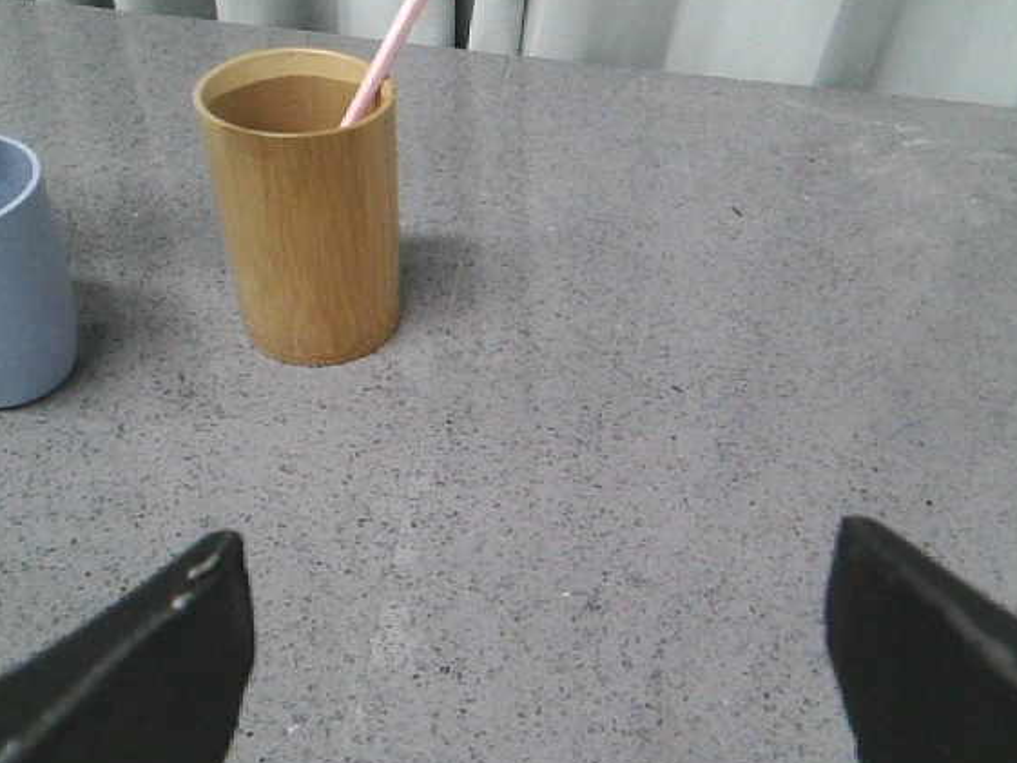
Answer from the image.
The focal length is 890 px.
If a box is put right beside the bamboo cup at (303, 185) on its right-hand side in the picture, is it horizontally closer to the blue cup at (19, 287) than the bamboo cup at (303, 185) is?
no
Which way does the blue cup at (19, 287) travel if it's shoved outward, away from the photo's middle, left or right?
left
